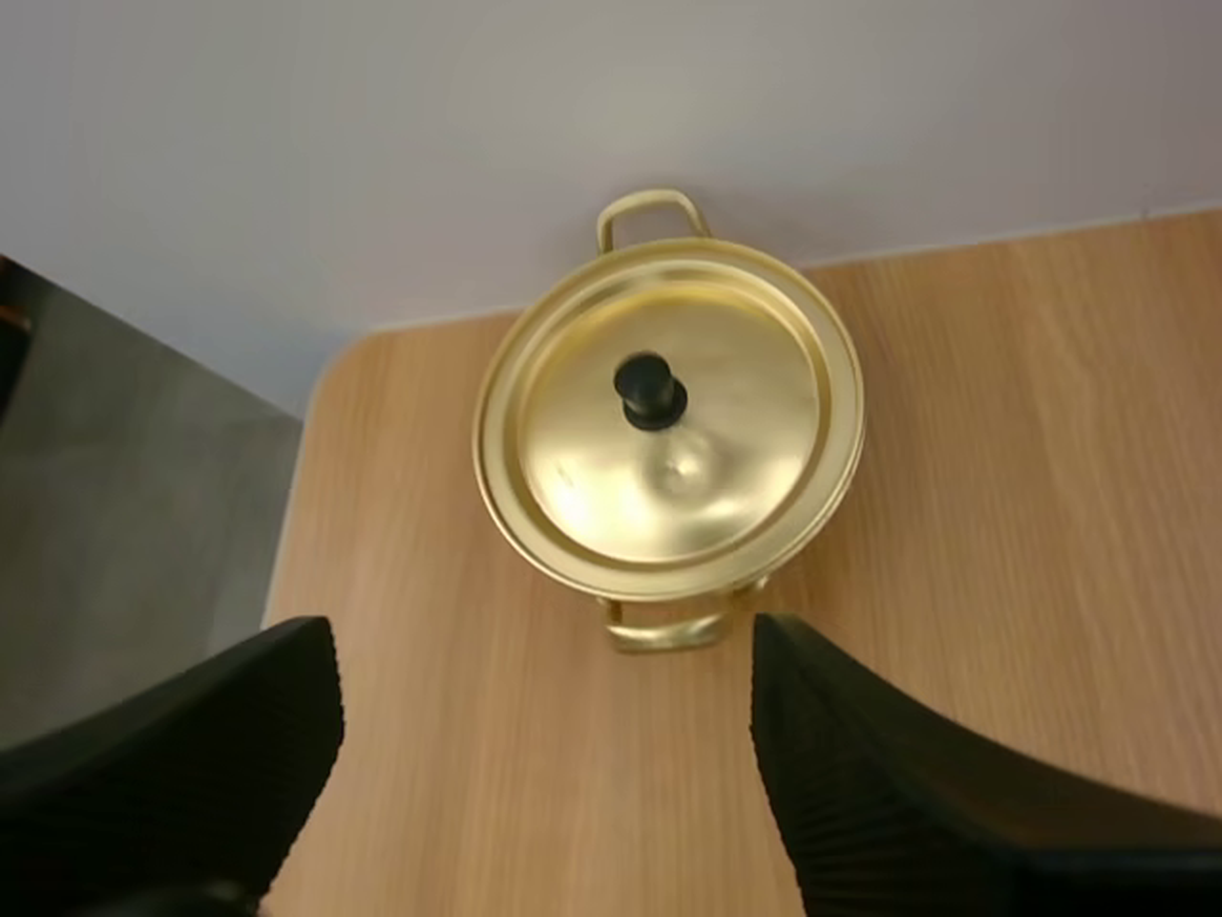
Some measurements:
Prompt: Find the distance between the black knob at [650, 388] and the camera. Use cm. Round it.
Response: 30 centimeters

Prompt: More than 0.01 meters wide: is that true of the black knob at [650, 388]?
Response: yes

